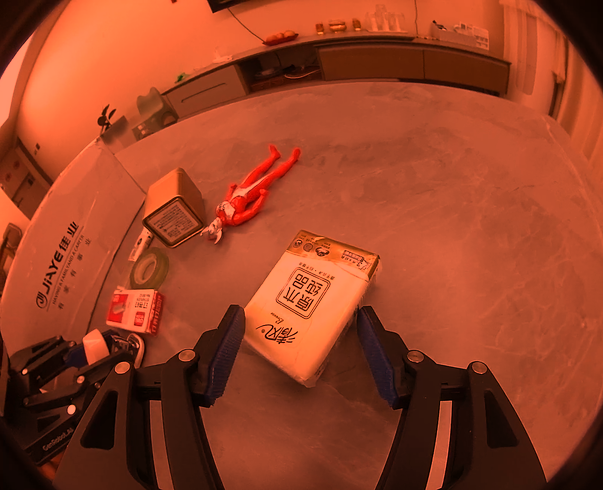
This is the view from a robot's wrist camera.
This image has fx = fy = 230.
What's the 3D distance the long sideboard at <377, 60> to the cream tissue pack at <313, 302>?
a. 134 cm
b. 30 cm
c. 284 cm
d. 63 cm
a

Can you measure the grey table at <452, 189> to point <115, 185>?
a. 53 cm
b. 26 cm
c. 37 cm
c

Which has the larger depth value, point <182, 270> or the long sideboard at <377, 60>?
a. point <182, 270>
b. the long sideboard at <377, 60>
b

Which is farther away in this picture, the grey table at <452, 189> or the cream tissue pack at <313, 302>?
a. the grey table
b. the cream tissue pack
a

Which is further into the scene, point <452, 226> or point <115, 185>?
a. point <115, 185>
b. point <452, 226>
a

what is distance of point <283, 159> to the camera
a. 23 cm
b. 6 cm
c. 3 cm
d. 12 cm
a

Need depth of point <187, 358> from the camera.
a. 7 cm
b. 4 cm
a

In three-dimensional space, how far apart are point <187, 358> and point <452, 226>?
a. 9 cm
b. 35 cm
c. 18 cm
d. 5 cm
c

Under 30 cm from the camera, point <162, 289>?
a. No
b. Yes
b

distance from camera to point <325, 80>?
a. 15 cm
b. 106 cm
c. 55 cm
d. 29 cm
b

